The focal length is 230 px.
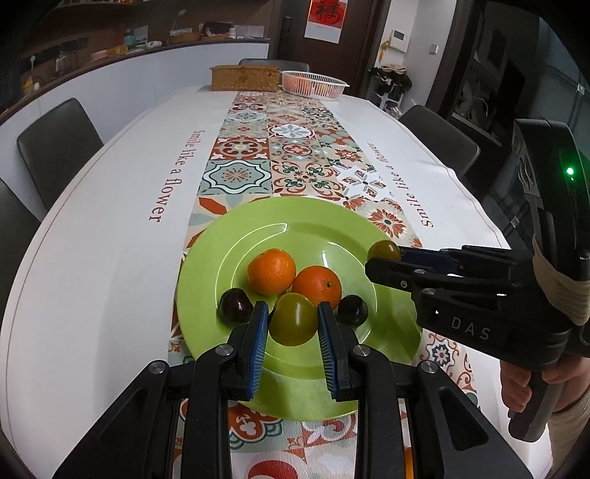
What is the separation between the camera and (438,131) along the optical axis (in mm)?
542

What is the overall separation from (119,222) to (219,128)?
0.971 feet

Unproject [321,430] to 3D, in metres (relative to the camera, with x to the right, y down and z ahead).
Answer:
(0.021, 0.134, 0.128)

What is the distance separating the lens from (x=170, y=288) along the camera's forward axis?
18.4cm

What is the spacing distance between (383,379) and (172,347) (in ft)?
0.523

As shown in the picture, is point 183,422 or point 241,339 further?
point 183,422

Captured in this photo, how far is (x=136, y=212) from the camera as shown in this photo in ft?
0.772

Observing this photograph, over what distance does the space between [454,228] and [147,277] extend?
43.6 centimetres

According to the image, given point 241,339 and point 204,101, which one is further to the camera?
point 204,101

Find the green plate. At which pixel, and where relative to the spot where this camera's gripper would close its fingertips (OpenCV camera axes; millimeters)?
(313, 236), offset (22, -49, 106)

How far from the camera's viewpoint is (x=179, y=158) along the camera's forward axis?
1.050 feet

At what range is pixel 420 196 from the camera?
0.351 m

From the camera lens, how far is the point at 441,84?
1088 millimetres

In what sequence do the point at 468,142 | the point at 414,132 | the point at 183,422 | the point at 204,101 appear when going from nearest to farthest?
the point at 183,422 < the point at 468,142 < the point at 204,101 < the point at 414,132

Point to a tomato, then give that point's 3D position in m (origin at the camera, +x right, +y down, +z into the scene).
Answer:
(293,319), at (0.000, 0.034, 0.108)

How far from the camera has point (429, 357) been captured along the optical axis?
0.172 m

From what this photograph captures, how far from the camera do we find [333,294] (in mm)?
168

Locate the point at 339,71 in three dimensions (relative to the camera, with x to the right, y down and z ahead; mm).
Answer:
(450, -1728, 1657)

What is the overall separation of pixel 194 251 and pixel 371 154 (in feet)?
1.299
